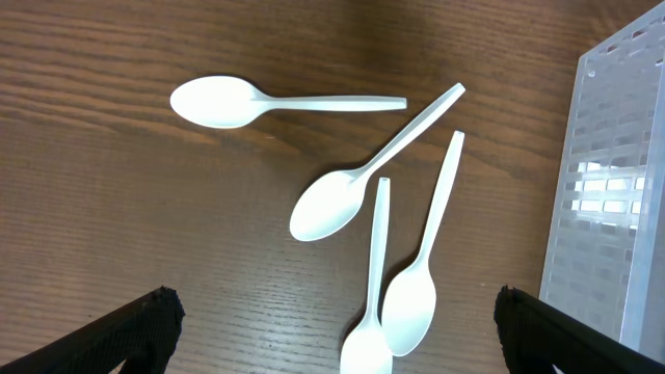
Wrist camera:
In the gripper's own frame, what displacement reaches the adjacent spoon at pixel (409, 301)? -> right by 5.5 cm, then down by 11.1 cm, then forward by 11.4 cm
